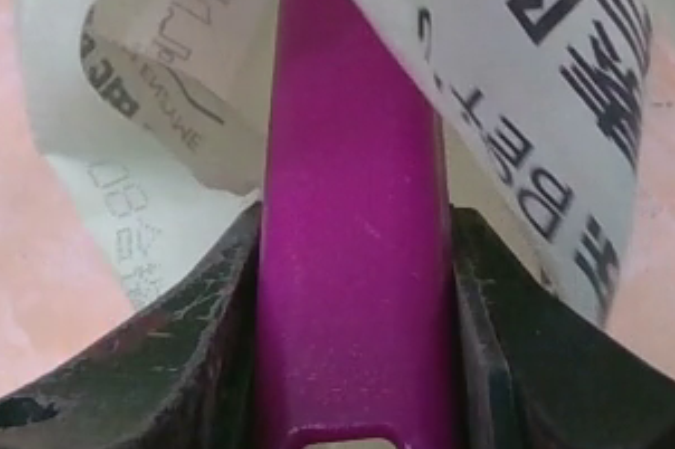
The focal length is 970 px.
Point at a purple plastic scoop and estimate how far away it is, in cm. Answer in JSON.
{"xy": [354, 340], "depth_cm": 10.4}
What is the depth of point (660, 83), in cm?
33.8
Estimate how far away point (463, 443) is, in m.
0.102
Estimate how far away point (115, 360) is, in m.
0.087
